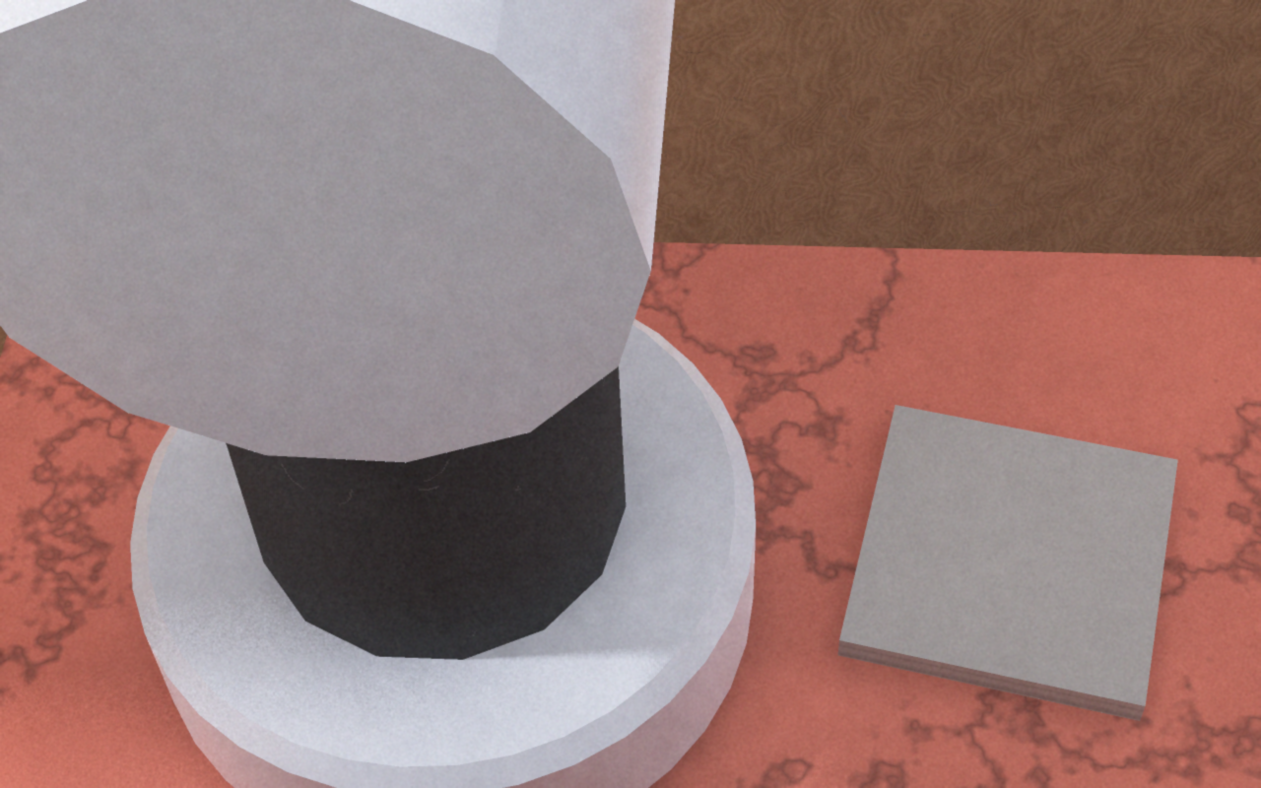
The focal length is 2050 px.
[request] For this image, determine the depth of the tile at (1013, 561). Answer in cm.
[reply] 42.3
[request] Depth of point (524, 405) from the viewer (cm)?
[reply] 28.9
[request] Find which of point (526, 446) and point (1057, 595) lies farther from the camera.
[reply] point (1057, 595)
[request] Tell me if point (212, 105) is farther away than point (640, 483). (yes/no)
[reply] no
